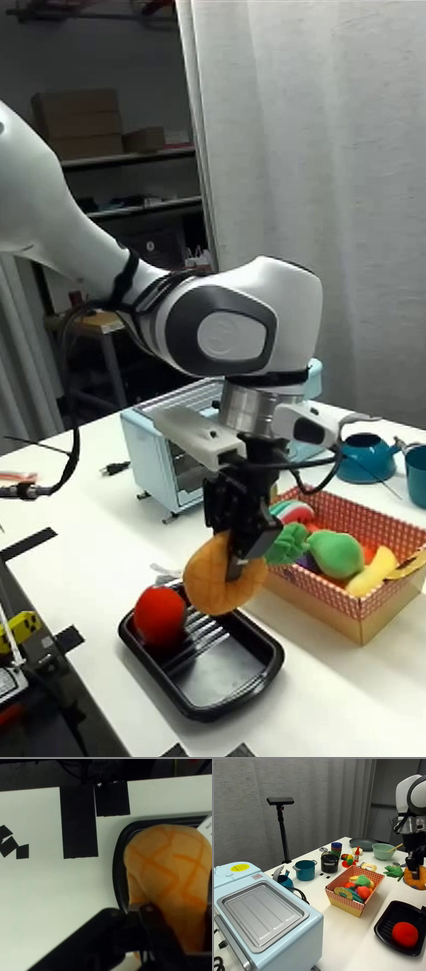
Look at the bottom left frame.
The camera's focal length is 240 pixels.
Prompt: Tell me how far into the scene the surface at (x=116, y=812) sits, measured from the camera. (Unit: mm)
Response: Approx. 360 mm.

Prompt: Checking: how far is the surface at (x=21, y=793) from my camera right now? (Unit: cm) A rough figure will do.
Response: Approx. 37 cm.

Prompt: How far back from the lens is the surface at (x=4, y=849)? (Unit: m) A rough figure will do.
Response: Approx. 0.36 m.

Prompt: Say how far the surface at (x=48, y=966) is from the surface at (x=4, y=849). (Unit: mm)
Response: Approx. 307 mm.

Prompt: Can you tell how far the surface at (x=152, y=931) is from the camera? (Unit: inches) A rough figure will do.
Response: Approx. 4 in.

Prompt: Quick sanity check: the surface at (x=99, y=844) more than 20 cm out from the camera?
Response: Yes.

